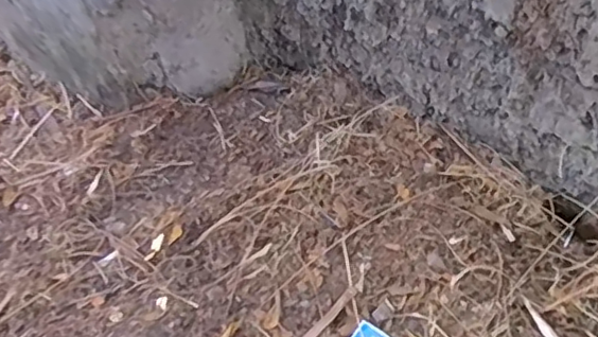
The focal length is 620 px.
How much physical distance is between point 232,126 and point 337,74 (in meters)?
0.230

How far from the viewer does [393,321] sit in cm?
94.4

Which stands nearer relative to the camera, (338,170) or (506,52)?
(506,52)

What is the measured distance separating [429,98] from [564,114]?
0.270 metres

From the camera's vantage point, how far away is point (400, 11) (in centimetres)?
106.7

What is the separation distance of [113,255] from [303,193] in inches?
13.17

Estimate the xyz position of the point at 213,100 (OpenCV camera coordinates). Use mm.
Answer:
(-162, -141, 1297)

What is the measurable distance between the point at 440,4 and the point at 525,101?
217 mm

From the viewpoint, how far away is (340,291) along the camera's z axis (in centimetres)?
100.0

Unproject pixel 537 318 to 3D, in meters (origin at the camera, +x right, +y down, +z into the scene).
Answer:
(0.348, 0.218, 0.876)

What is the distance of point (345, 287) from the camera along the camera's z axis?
100.1cm

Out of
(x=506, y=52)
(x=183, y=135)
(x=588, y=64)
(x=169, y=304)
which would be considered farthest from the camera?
(x=183, y=135)

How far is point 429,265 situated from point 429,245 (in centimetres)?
3.9

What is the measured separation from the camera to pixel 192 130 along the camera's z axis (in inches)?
49.67

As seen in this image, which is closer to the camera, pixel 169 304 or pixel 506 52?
pixel 506 52

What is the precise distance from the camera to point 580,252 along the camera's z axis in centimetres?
94.8

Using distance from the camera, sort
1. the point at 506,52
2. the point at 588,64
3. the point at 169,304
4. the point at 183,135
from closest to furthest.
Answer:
the point at 588,64
the point at 506,52
the point at 169,304
the point at 183,135

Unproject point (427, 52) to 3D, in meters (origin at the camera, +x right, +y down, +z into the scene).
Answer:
(0.233, -0.208, 1.074)

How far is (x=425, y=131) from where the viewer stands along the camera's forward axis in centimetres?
115.7

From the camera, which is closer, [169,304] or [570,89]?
[570,89]

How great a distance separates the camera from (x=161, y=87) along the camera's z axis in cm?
132.7

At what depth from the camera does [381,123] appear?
1177 mm

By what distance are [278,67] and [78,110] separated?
0.441 metres
